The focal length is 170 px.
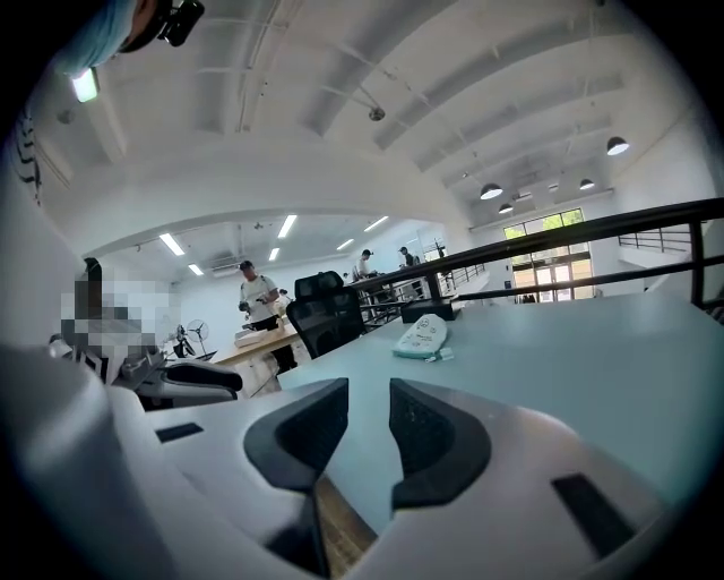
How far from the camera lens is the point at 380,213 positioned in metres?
3.04

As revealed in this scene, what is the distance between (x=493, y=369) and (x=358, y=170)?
11.253 feet

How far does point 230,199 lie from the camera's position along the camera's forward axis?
1.53 metres

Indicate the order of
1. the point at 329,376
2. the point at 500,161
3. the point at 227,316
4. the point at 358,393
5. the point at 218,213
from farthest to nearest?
the point at 227,316
the point at 500,161
the point at 218,213
the point at 329,376
the point at 358,393

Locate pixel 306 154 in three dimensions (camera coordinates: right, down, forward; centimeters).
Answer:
(-88.6, -211.9, 212.9)

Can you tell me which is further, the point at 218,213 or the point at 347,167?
the point at 347,167

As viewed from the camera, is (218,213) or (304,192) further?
(304,192)

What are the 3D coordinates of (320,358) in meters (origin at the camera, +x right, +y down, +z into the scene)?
(-0.178, 0.270, 0.668)

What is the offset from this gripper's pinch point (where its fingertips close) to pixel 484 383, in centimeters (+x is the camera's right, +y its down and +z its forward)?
(24.1, 12.2, 16.2)

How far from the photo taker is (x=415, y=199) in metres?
3.67

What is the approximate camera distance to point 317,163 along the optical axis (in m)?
2.25

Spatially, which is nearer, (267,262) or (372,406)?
(372,406)

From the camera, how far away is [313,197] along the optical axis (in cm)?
221.0

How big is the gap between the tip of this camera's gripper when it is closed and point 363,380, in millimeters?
368

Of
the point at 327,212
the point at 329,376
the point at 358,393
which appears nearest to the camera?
the point at 358,393

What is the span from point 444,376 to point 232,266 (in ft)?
19.01

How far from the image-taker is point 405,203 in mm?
3444

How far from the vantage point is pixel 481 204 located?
490.8 centimetres

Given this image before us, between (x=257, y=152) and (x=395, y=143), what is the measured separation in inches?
107.77

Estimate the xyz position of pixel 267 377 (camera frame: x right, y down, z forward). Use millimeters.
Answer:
(-1587, 1396, 2438)

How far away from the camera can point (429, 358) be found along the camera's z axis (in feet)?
1.40

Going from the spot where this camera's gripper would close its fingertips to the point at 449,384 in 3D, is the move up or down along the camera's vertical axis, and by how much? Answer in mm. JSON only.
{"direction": "down", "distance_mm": 135}

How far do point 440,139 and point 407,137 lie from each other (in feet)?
2.64

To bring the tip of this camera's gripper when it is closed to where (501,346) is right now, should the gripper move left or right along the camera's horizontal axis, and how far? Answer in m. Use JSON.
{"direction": "right", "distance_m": 0.361}

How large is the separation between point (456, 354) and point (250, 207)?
233.9 centimetres

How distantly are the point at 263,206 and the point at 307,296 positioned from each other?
1500 mm

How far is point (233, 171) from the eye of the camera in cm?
153.1
